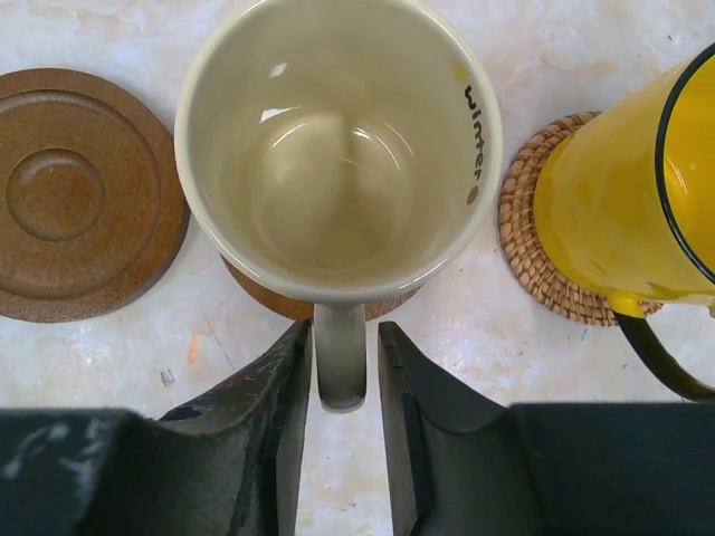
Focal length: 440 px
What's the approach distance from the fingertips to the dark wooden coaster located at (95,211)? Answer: About 2.4 in
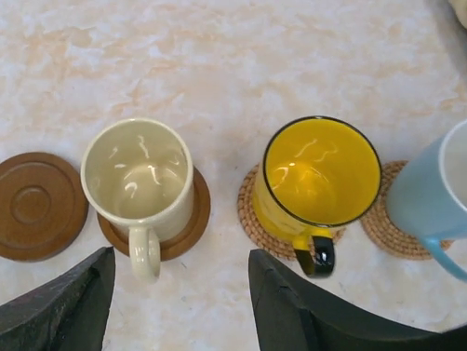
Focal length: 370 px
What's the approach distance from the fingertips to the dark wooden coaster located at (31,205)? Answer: About 5.9 in
